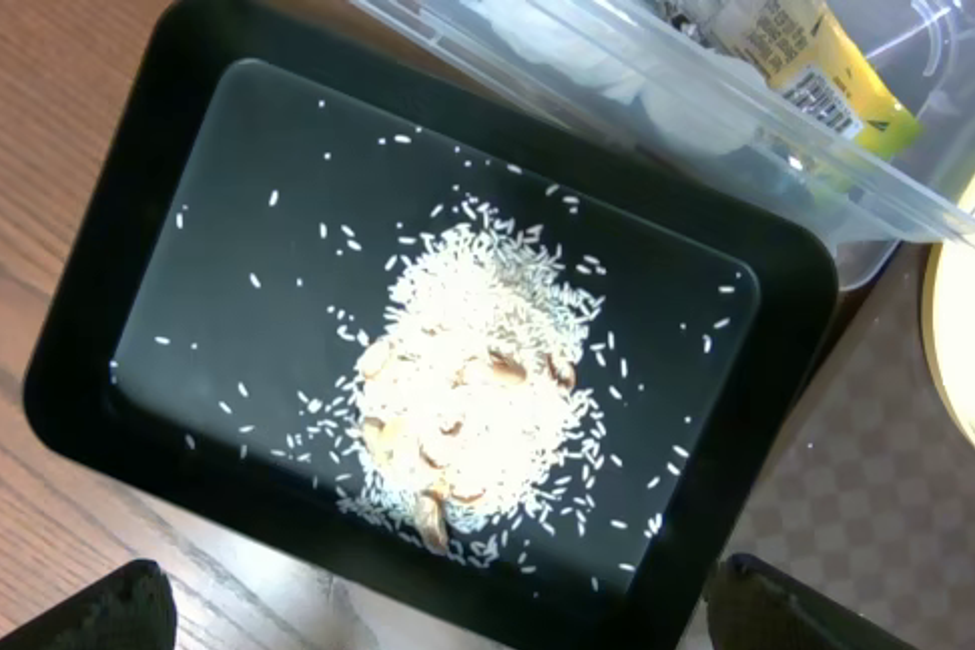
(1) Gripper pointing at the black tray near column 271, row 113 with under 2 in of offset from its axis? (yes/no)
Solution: no
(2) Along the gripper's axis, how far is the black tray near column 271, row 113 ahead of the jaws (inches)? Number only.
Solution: 8.9
